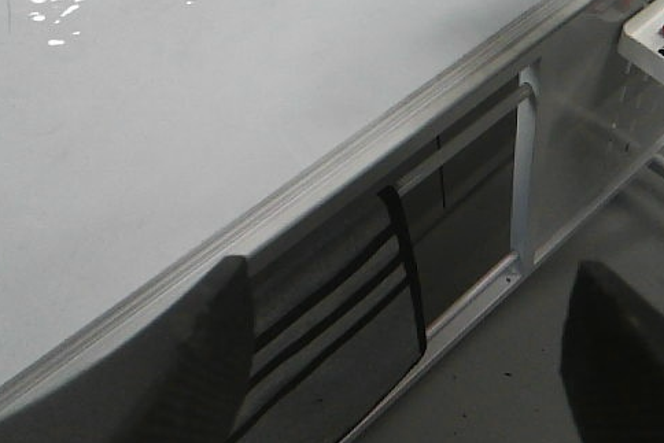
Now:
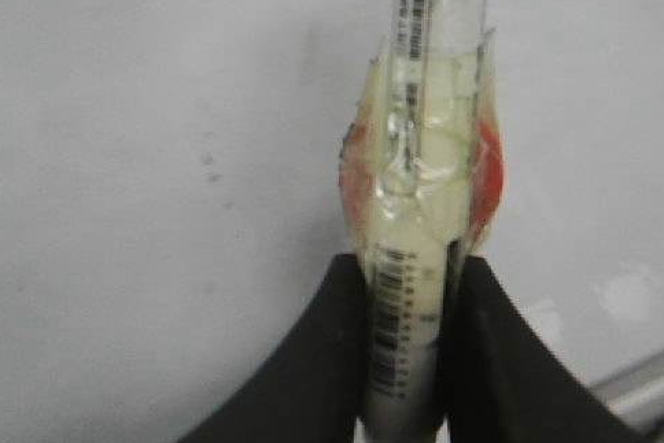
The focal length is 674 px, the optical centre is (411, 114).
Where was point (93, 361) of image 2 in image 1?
out of view
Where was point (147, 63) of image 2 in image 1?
out of view
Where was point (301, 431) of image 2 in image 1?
on the gripper
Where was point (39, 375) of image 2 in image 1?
out of view
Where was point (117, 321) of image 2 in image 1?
out of view
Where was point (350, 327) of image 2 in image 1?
on the gripper
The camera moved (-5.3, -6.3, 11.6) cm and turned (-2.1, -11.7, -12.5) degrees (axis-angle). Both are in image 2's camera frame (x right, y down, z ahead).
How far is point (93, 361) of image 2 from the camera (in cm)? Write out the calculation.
In image 1: out of view, so can't triangulate
Estimated depth: about 16.9 cm
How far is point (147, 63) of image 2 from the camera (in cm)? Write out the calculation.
In image 1: out of view, so can't triangulate
Estimated depth: about 15.9 cm
